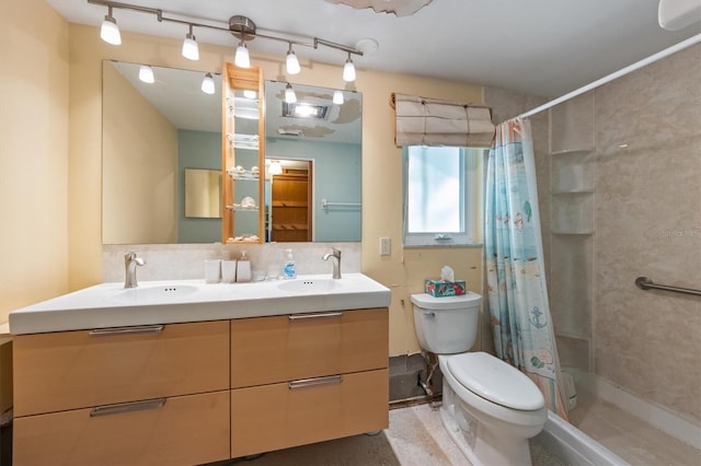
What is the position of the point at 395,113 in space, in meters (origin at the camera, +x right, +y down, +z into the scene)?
(0.28, -0.75, 1.69)

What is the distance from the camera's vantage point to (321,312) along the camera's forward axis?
3.73 feet

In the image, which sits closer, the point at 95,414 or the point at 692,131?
the point at 95,414

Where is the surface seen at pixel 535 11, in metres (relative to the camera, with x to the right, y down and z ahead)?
(0.84, -1.01, 1.23)

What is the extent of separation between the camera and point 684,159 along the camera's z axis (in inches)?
57.7

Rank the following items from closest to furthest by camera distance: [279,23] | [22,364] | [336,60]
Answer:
[22,364], [279,23], [336,60]

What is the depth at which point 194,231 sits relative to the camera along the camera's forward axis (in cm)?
147

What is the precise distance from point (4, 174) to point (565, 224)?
10.0 feet

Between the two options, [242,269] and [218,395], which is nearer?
[218,395]

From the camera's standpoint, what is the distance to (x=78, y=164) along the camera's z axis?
52.9 inches

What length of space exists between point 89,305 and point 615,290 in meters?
2.78

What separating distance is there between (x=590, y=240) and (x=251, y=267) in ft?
7.52

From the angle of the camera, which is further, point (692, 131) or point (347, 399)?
point (692, 131)

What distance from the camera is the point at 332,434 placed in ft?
3.79

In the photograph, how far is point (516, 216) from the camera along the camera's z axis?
1.62m

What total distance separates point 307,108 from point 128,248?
1.23m

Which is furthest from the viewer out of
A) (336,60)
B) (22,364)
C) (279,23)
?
(336,60)

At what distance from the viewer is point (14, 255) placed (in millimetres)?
1078

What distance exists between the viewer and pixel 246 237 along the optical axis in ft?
4.94

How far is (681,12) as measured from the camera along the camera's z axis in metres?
0.69

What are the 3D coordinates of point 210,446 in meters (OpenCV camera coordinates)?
(-0.53, 0.82, 1.03)

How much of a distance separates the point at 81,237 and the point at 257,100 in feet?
3.75

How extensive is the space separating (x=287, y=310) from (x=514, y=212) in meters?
1.41
